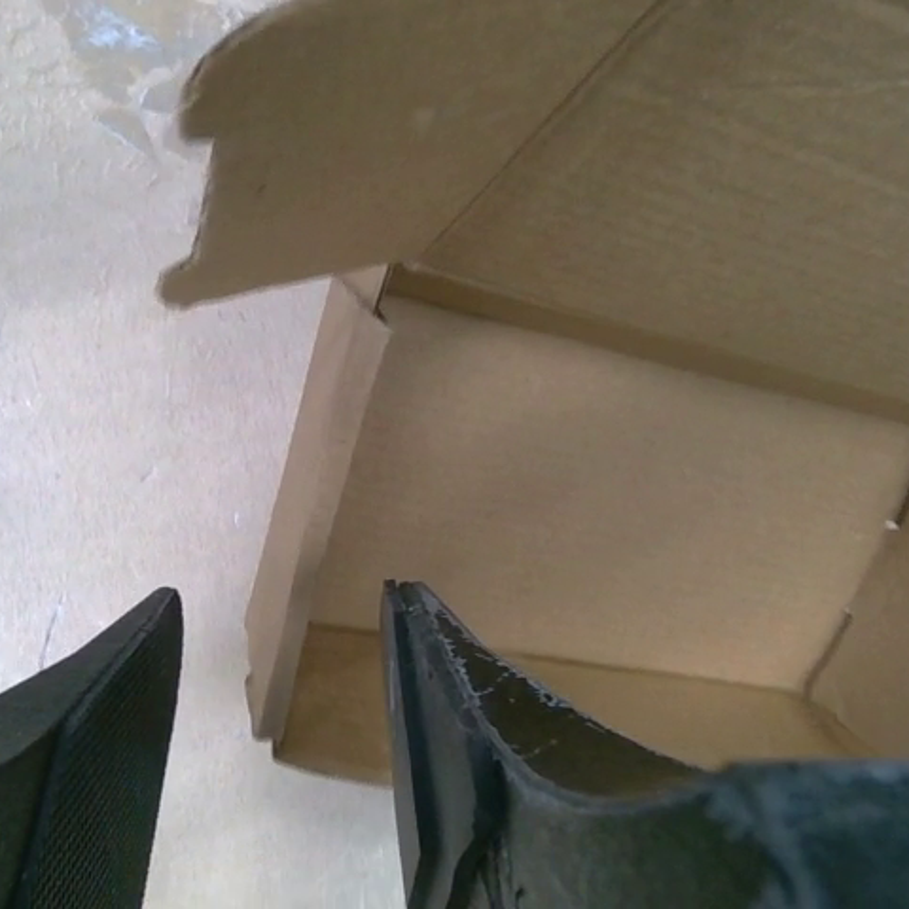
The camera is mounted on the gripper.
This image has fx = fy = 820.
Operator: If I poke the box at column 711, row 417 on its right side, will it slide toward the centre of the photo?
Robot: yes
Operator: If the camera pans right, will the box at column 711, row 417 drift toward the middle of the frame?
Robot: yes
